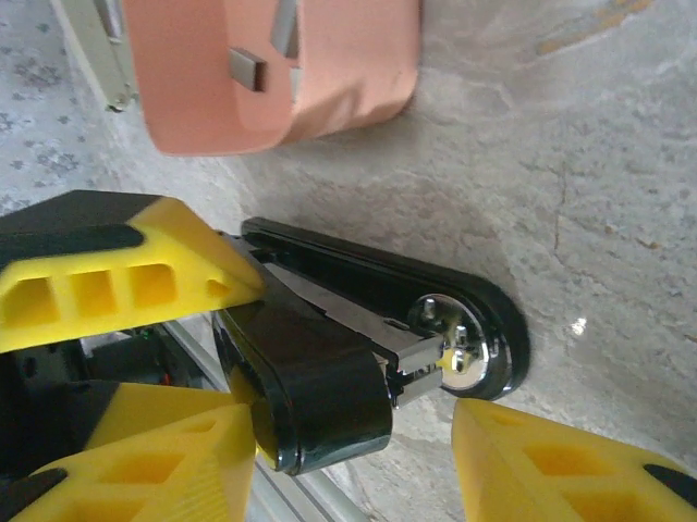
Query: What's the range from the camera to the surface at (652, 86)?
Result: That's 0.079 m.
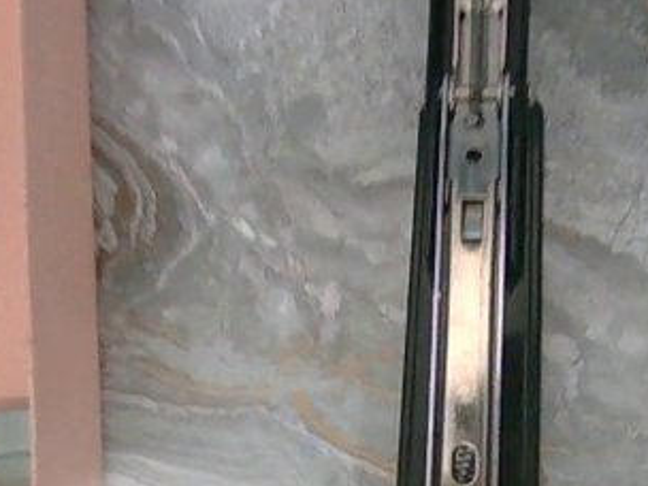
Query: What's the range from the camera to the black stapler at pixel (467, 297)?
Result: That's 0.187 m.
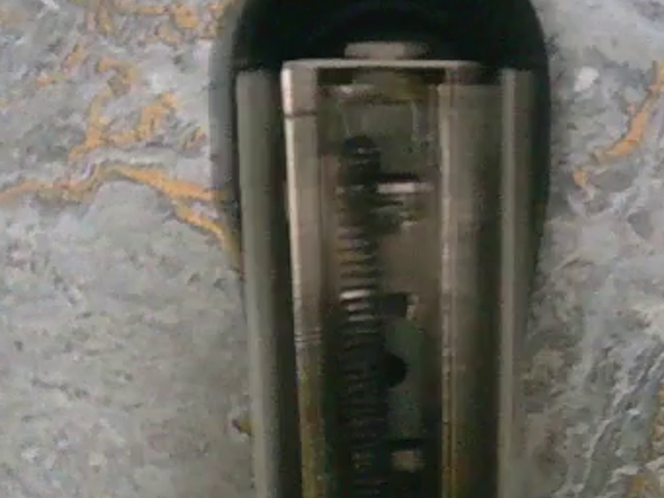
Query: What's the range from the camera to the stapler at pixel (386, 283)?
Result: That's 0.071 m.
